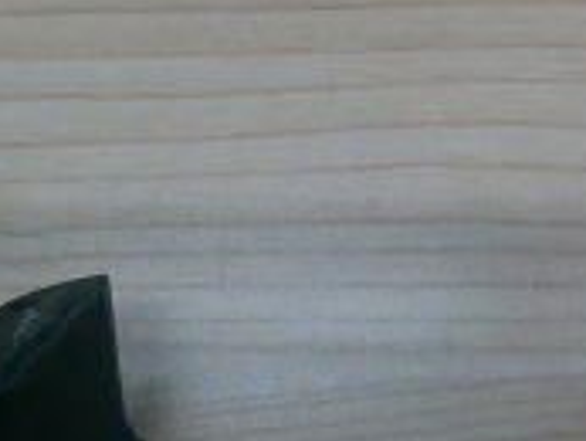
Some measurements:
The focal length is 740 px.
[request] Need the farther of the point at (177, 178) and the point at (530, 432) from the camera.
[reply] point at (177, 178)
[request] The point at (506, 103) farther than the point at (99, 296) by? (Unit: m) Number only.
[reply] 0.038
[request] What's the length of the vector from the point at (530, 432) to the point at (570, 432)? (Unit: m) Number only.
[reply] 0.005
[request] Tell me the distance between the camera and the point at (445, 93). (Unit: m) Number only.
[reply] 0.125
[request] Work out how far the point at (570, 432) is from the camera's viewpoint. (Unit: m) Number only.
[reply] 0.093
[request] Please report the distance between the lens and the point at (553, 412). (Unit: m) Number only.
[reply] 0.095
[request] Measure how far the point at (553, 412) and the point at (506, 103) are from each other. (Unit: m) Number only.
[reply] 0.053
